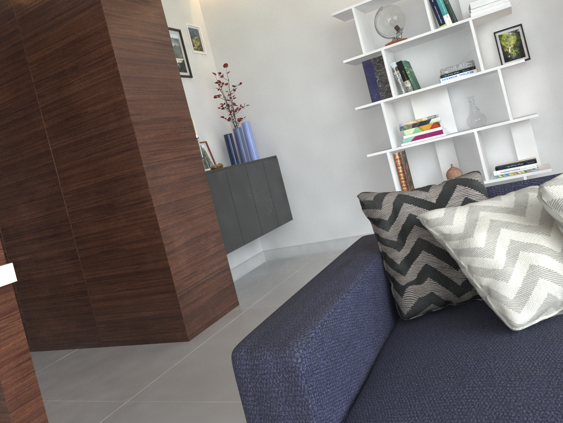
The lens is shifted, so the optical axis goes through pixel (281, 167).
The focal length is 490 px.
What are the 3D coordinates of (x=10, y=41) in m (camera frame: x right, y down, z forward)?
(-1.72, -0.80, 3.08)

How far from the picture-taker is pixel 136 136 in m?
2.73

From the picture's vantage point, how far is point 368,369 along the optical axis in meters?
1.23

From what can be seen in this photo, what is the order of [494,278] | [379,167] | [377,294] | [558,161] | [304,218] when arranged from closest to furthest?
[494,278] → [377,294] → [558,161] → [379,167] → [304,218]

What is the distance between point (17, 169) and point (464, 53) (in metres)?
3.19

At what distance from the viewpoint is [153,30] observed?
306cm

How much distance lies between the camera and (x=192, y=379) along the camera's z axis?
220 cm

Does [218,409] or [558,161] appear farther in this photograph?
[558,161]

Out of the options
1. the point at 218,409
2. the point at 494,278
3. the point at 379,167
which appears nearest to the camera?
the point at 494,278

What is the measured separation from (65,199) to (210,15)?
220 cm

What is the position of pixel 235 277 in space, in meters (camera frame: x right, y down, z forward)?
(-0.38, 0.90, 3.99)

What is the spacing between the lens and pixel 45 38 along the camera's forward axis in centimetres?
294

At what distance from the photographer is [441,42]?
11.7ft

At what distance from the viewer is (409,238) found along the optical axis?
1.46m

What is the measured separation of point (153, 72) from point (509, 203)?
225cm

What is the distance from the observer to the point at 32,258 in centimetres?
325

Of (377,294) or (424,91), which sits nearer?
(377,294)

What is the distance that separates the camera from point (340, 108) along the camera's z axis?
13.0ft

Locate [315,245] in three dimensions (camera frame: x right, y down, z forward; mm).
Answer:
(298, 675, 4217)

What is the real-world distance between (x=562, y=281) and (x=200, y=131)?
3.20m

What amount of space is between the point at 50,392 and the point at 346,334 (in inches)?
80.2

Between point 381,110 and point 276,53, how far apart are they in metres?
1.04
